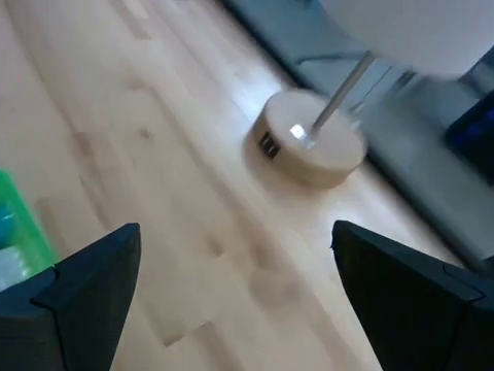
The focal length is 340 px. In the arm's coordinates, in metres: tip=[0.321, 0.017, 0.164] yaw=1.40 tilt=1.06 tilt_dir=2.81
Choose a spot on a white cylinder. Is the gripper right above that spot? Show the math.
White cylinder: pixel (435, 35)
Where the gripper would land: (161, 355)
Gap right in the image ≈ 0.158 m
Gap up in the image ≈ 0.190 m
Image right, in the arm's axes = (cos(yaw), sin(yaw)) = (cos(1.40), sin(1.40)) = (0.170, 0.985)
Image up, in the arm's axes = (-sin(yaw), cos(yaw)) = (-0.985, 0.170)
Move = gap right × image right + gap up × image up = 0.158 × (0.170, 0.985) + 0.190 × (-0.985, 0.170) = (-0.160, 0.188) m
Goal = tip + move = (0.321, 0.017) + (-0.160, 0.188) = (0.161, 0.205) m
Distance to move = √((-0.160)² + 0.188²) = 0.247 m
Lined up (within 0.02 m)? 0.247 ≥ 0.02, so no
